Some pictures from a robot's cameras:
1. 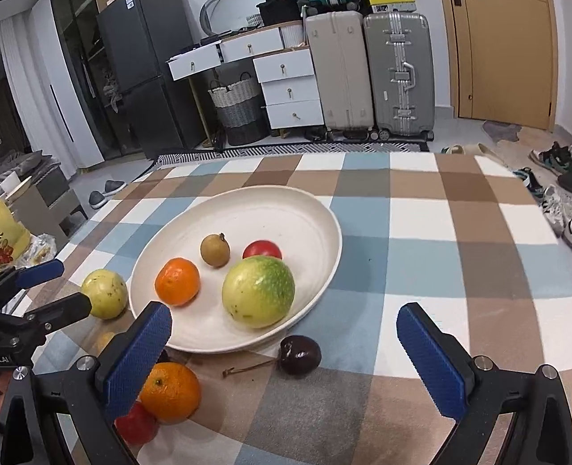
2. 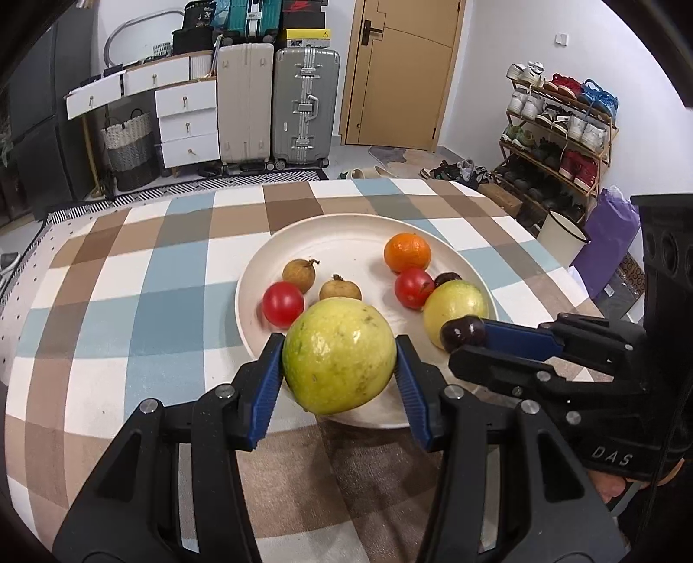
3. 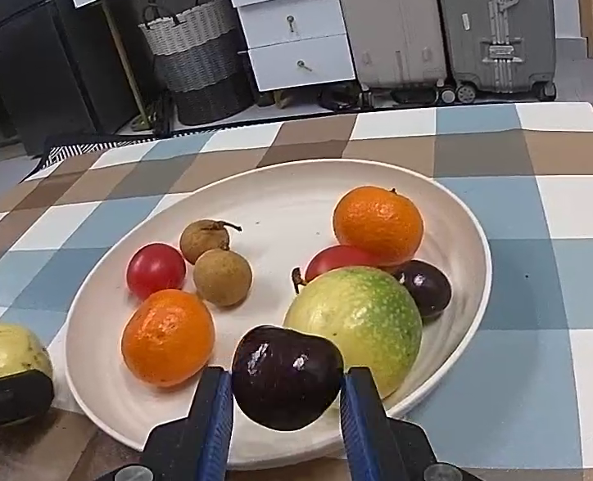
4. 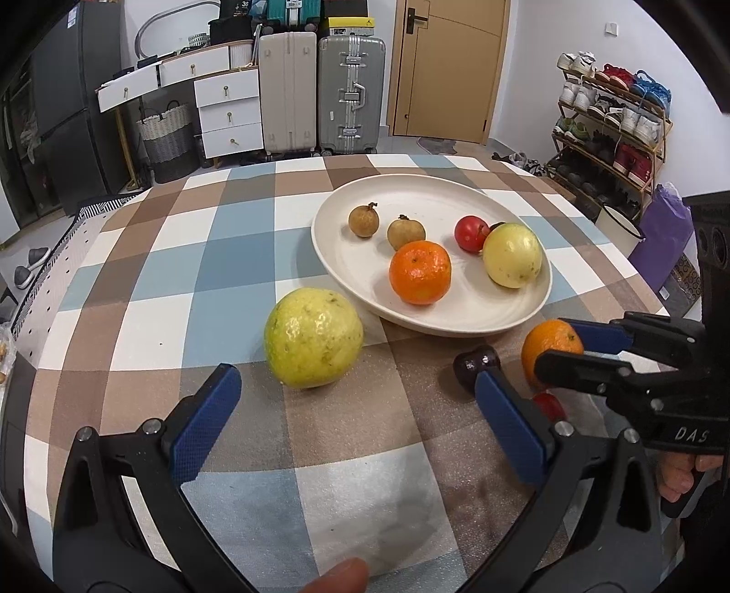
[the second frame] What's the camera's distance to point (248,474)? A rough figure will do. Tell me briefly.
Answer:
Close to 110 millimetres.
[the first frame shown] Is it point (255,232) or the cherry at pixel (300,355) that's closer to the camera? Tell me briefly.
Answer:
The cherry at pixel (300,355).
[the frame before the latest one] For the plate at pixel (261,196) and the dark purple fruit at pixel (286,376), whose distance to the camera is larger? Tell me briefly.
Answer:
Farther: the plate
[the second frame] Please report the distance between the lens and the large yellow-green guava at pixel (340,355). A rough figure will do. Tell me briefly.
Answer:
That's 92 millimetres.
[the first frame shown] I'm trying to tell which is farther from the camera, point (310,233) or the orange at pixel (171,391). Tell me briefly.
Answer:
Point (310,233) is further away.
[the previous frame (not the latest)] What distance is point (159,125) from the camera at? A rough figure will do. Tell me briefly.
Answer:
The depth is 1894 millimetres.
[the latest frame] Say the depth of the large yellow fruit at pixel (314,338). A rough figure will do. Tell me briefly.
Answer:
Looks like 118 millimetres.
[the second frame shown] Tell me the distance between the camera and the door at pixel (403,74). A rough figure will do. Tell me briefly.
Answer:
Close to 1634 millimetres.
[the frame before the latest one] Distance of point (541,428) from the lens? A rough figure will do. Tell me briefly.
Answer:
About 156 millimetres.
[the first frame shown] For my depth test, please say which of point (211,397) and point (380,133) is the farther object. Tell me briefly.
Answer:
Point (380,133), by depth.
